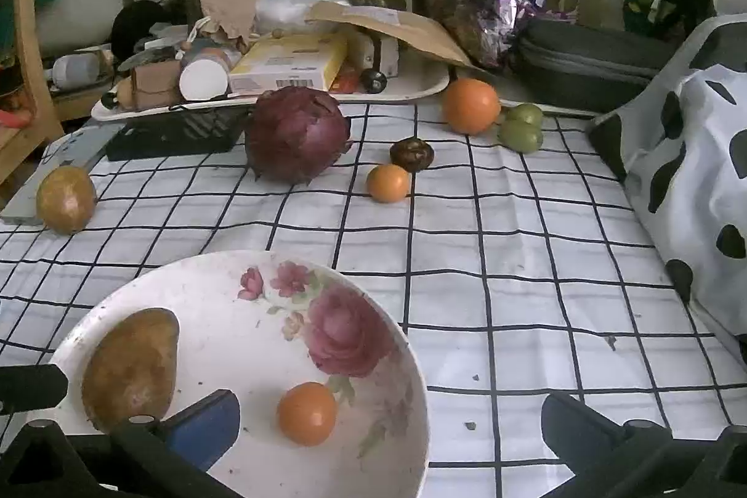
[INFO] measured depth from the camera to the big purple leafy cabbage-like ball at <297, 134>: 30.6 cm.
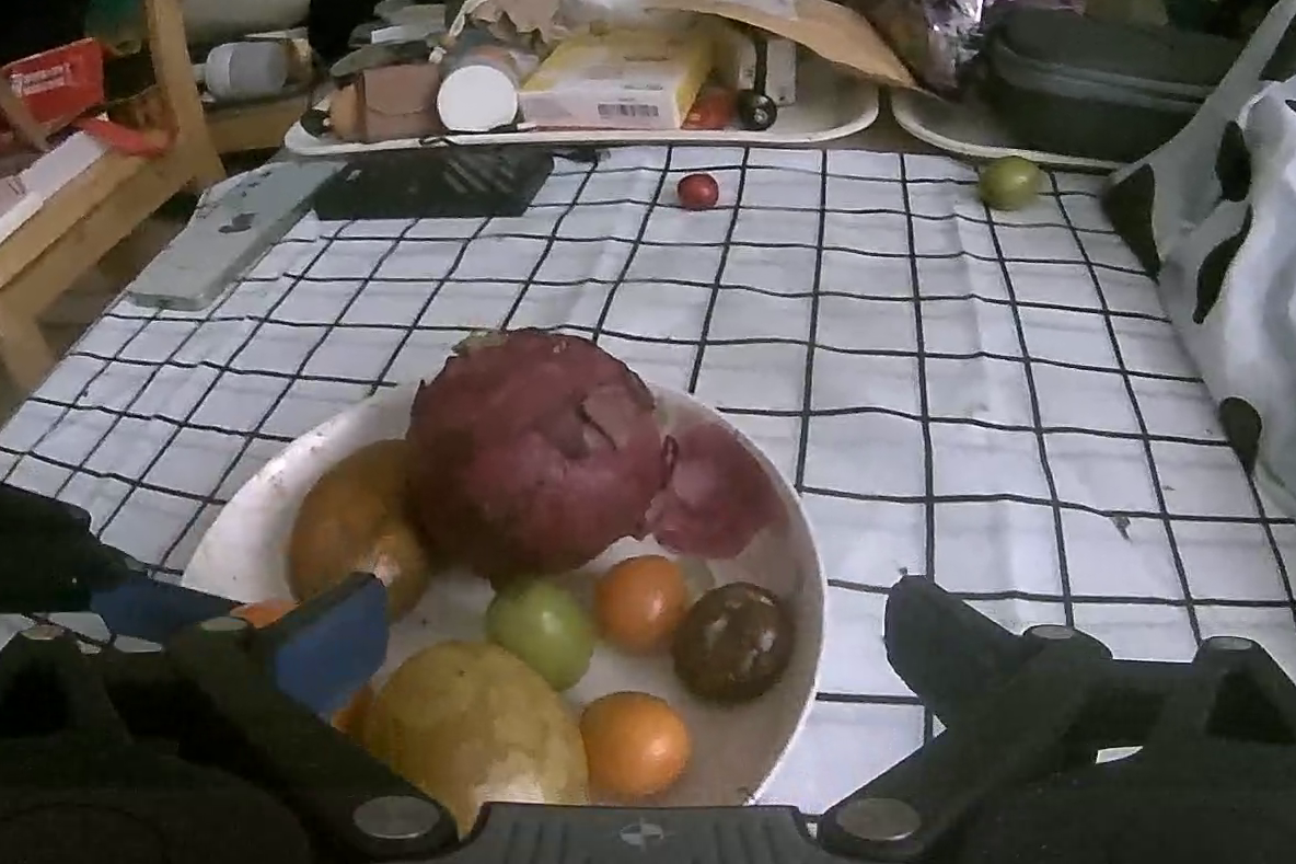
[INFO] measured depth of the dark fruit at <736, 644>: 20.8 cm.
